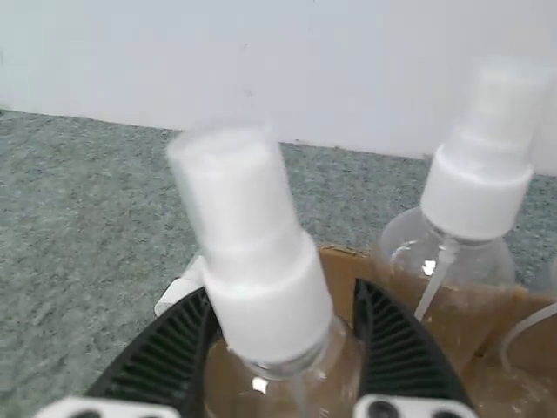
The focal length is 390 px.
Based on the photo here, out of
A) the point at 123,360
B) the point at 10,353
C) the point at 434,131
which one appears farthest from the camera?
the point at 434,131

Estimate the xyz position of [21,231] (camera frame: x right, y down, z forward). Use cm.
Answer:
(-17.7, 1.4, 26.3)

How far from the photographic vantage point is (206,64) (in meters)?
0.29

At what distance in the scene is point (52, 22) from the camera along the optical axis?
29.2 cm

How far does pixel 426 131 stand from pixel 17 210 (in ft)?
0.97

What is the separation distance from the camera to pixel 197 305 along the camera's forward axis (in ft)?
0.34

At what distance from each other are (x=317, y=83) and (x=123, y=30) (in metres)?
0.14

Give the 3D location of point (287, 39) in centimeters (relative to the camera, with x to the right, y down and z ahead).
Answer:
(0.1, -11.4, 26.4)

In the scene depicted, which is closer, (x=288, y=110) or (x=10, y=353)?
(x=10, y=353)

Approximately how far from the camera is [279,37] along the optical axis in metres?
0.26

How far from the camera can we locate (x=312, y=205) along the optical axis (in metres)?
0.26

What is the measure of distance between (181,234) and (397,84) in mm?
173

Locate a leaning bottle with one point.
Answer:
[262,252]

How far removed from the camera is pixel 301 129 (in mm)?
303

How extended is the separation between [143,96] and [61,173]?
86 mm

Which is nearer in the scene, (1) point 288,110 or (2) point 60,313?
(2) point 60,313

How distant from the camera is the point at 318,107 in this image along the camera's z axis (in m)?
0.29

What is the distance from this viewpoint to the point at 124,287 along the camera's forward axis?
8.73 inches
